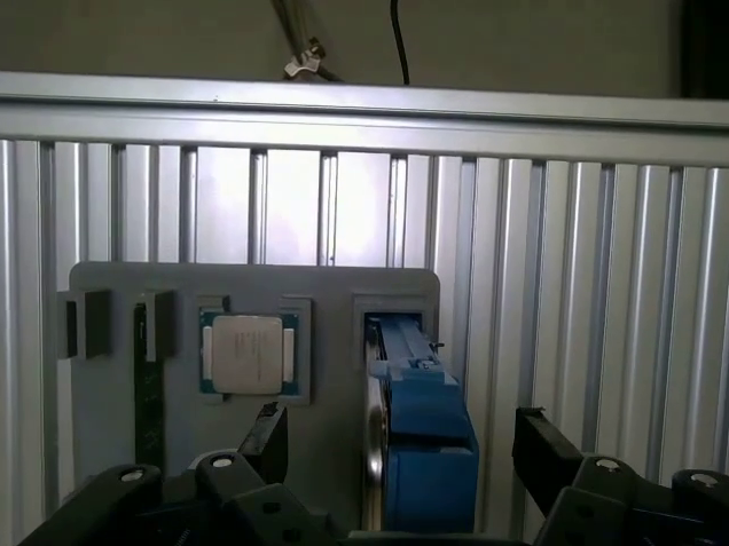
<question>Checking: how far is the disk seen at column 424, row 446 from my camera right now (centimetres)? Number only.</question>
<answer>10.1</answer>
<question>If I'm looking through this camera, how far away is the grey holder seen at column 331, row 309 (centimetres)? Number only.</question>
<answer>24.9</answer>
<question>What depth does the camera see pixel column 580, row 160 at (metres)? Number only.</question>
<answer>0.255</answer>
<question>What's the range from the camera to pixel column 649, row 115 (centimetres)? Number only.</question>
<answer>25.2</answer>
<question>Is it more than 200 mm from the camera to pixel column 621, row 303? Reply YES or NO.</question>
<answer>YES</answer>
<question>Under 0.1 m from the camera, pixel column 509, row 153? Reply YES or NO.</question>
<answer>NO</answer>
